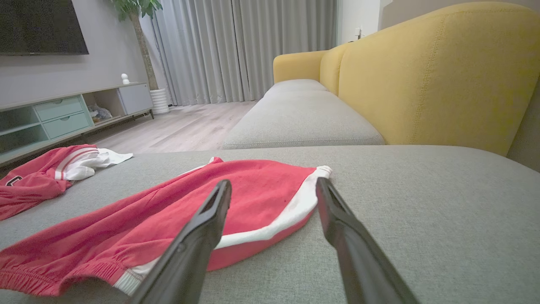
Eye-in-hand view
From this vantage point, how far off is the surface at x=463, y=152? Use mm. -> 429 mm, roughly.
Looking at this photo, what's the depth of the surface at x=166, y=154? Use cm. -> 54.7 cm, roughly.
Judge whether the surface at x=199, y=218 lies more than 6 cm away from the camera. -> Yes
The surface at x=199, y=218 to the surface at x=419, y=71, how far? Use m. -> About 0.679 m, straight-line.
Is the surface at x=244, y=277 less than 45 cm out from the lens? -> Yes
